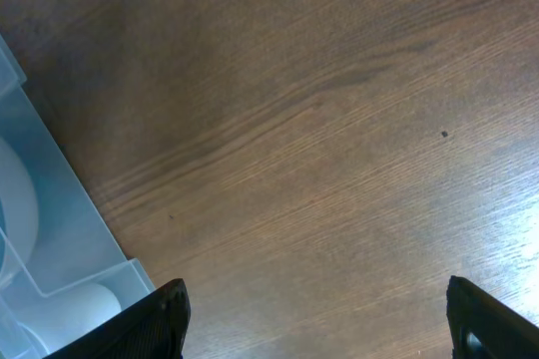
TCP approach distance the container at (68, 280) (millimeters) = 192
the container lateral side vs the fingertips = left
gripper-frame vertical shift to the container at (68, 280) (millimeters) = down 170
